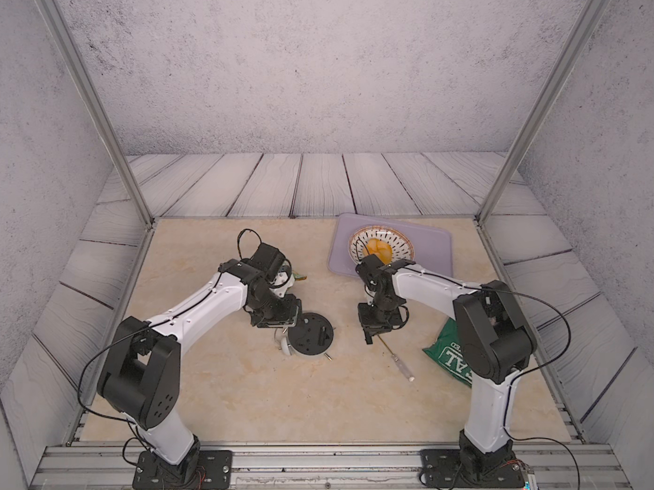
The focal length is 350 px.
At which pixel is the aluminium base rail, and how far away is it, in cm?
(265, 475), 74.5 cm
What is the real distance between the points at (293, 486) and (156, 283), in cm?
66.4
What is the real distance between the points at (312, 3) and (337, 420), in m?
0.944
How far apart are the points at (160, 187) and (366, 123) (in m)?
0.690
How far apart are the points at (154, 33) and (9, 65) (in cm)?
30.7
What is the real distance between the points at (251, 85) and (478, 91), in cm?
60.0
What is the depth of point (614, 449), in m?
0.763
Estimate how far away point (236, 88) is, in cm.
93.1
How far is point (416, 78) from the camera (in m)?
0.915
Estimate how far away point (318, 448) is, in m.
0.780
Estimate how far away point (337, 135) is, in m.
1.031
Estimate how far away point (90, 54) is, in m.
0.862
